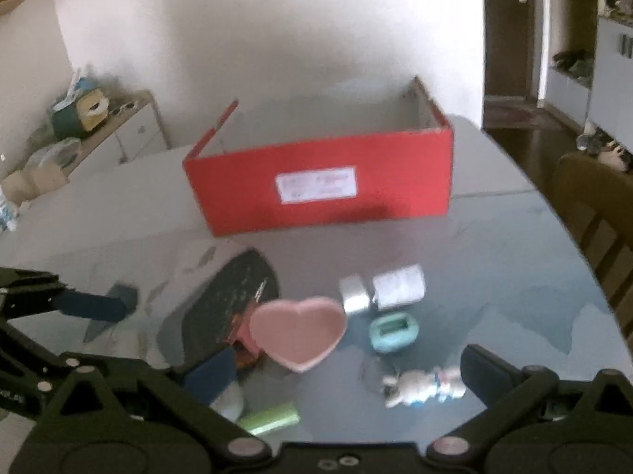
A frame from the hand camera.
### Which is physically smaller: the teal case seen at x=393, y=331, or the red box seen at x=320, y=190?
the teal case

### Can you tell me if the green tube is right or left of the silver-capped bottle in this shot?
left

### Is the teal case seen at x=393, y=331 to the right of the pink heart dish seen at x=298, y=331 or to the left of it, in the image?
right

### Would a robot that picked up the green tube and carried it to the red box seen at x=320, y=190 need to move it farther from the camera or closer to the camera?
farther

